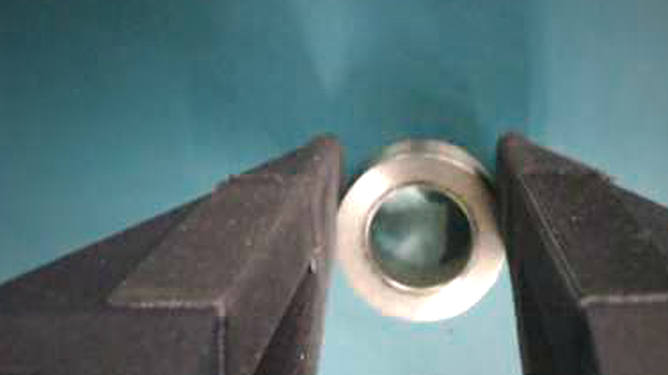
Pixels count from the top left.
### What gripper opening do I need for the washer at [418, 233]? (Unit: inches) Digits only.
0.9

